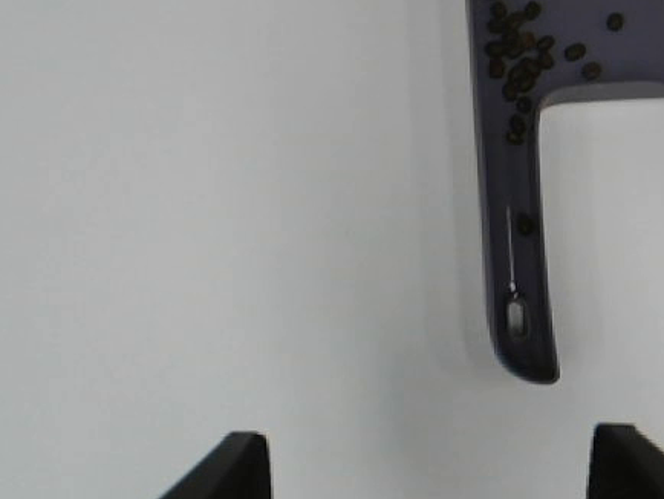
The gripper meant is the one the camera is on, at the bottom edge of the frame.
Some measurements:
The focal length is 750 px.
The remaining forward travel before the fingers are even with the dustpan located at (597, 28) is 12.0 inches.
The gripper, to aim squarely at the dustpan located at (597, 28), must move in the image up.
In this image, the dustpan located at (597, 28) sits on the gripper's right.
